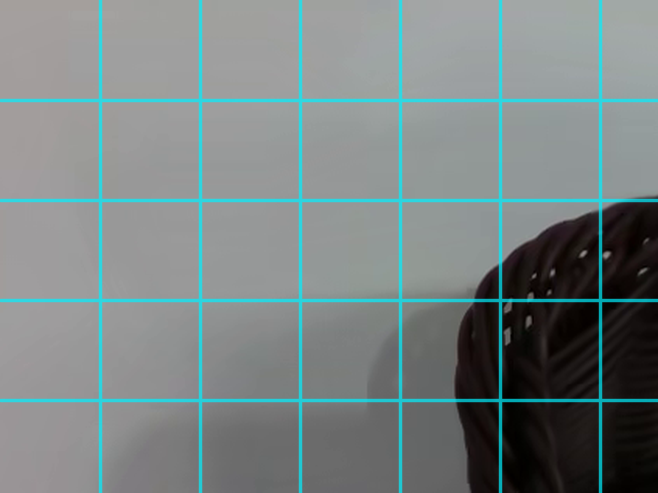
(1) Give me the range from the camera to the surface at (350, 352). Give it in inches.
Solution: 14.8 in
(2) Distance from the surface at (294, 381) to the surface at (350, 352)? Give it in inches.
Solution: 1.0 in
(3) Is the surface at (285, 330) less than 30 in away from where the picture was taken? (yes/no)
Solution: Yes
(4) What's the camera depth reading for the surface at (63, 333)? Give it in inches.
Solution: 14.7 in
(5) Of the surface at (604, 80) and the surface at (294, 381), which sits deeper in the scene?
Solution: The surface at (604, 80)
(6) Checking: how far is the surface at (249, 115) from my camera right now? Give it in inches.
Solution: 17.1 in
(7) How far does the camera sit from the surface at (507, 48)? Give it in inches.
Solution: 18.3 in
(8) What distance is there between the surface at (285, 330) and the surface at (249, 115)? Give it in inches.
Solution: 4.4 in
